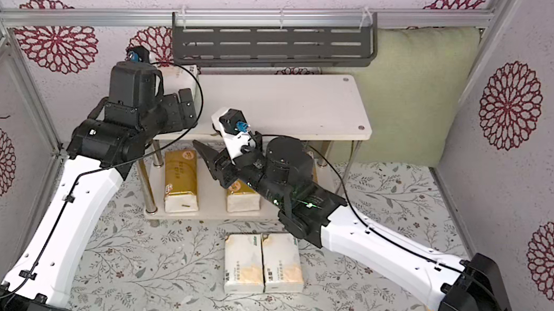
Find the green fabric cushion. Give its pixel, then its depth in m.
(407, 95), 1.001 m
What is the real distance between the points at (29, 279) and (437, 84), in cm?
99.9
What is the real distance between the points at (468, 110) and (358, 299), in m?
0.614
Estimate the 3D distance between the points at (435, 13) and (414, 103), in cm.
22.2
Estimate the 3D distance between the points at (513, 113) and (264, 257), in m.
0.680
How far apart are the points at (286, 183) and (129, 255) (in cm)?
55.2
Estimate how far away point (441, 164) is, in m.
1.193
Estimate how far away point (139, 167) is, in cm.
86.6
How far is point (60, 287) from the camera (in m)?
0.452
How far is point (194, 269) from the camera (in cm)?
96.8
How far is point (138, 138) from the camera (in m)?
0.532
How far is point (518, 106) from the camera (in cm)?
91.1
